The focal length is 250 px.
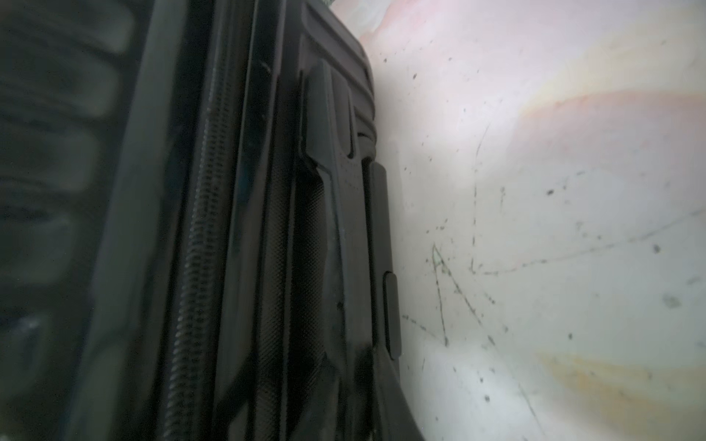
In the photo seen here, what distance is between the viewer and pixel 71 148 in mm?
70

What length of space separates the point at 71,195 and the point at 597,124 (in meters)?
0.187

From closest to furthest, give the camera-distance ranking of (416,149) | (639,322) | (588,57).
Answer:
(639,322)
(588,57)
(416,149)

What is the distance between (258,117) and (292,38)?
4.5 cm

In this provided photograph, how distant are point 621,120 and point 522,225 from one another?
5.1 cm

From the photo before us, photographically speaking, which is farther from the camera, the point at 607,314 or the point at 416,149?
the point at 416,149

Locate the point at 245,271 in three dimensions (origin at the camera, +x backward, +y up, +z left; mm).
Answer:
(-79, -16, 33)

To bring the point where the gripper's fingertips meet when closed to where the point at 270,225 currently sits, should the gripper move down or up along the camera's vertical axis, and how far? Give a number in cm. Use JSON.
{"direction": "up", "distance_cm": 4.8}

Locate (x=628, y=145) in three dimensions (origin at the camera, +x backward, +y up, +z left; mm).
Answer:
(-95, 26, -108)

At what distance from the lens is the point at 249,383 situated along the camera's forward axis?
0.075 metres

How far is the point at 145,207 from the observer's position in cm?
7.1

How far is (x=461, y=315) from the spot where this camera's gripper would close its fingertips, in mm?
65

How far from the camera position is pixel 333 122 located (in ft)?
0.306

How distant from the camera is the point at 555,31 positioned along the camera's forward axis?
0.118 metres

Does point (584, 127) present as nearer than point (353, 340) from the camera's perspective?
No

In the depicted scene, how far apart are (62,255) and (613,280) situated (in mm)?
179

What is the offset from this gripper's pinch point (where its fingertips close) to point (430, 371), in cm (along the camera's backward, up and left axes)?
(-3.7, -2.6, -4.3)

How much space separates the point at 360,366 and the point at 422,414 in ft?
0.286

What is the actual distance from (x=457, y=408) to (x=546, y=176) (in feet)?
0.363

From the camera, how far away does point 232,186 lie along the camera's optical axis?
0.081 m

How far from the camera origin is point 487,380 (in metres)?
0.114

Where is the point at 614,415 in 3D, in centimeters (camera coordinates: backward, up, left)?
(-8.7, -6.6, -9.4)

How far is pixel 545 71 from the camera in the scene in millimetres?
118

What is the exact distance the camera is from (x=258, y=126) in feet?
0.290

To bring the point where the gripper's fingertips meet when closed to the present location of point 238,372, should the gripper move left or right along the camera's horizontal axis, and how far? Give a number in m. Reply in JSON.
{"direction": "left", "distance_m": 0.033}

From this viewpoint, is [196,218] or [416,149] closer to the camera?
[196,218]

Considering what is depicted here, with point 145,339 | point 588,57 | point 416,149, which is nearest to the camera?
point 145,339
